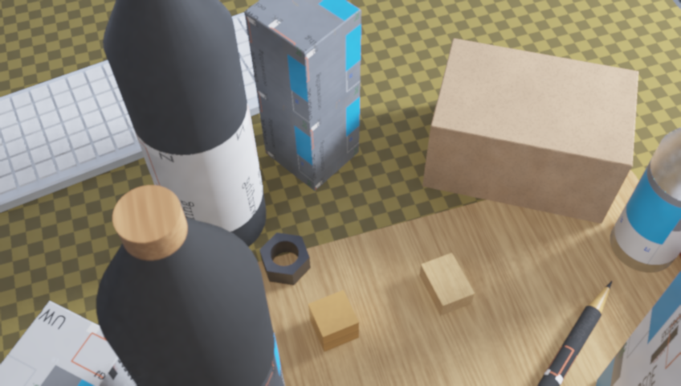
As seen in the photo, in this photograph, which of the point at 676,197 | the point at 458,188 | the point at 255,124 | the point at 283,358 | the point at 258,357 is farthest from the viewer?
the point at 255,124

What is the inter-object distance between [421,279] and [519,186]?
0.398 ft

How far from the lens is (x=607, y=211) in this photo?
675mm

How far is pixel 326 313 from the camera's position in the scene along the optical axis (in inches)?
24.16

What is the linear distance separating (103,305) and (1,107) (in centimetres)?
45.5

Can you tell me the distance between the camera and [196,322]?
1.208 ft

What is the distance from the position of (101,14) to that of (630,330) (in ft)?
2.09

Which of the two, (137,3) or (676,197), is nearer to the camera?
(137,3)

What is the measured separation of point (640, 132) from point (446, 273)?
267 millimetres

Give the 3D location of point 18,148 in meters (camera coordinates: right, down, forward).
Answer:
(-0.309, -0.043, 0.729)

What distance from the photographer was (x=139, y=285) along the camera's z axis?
35.6cm

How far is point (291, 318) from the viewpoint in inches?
25.42

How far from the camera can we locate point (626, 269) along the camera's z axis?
0.67m

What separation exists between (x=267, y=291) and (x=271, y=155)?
0.14 meters

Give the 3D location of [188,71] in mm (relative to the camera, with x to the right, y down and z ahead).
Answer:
(-97, -78, 486)

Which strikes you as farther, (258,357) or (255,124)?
(255,124)

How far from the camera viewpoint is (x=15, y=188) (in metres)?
0.71

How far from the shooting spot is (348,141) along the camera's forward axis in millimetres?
712

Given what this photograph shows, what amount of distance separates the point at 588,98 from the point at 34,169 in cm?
51.1

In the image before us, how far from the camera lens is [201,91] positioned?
50.2cm

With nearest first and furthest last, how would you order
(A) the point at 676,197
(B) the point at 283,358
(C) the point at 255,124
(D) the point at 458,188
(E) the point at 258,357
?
(E) the point at 258,357
(A) the point at 676,197
(B) the point at 283,358
(D) the point at 458,188
(C) the point at 255,124

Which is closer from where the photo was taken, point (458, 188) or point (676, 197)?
point (676, 197)

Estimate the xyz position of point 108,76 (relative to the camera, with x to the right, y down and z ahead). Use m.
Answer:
(-0.239, -0.119, 0.783)
